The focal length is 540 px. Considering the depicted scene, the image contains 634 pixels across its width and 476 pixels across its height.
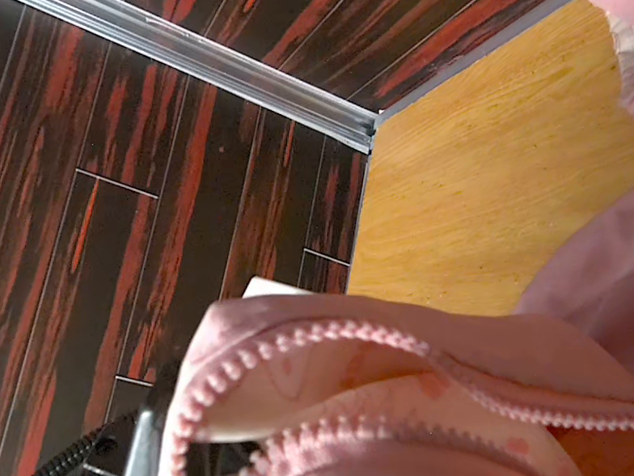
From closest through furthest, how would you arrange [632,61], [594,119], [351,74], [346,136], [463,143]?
[632,61] < [594,119] < [463,143] < [351,74] < [346,136]

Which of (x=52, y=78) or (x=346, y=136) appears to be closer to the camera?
(x=52, y=78)

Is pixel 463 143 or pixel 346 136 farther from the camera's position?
pixel 346 136

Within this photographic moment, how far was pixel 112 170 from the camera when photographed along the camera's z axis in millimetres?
694

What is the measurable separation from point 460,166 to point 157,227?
380 mm

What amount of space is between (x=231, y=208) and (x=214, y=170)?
0.055 meters

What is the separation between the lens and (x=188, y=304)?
0.714 metres

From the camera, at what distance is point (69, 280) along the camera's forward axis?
2.113ft

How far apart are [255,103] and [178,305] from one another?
301 millimetres

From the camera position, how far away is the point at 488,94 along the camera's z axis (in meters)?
0.610

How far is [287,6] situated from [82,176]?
0.318 m

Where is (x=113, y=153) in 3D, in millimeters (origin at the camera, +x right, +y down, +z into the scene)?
(-272, -104, 699)

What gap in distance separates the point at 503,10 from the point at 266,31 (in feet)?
0.887

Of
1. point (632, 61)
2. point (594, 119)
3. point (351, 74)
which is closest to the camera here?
point (632, 61)

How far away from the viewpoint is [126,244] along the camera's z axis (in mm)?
687

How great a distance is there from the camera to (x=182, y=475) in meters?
0.104

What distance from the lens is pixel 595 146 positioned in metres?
0.474

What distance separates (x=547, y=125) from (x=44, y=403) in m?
0.605

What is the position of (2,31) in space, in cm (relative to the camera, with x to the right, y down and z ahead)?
(-39.9, -24.4, 65.6)

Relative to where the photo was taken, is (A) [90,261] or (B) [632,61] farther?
(A) [90,261]

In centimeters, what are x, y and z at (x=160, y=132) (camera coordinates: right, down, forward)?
(-21.7, -13.4, 73.5)

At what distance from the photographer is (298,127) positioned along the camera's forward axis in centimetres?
84.2

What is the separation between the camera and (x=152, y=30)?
0.726m
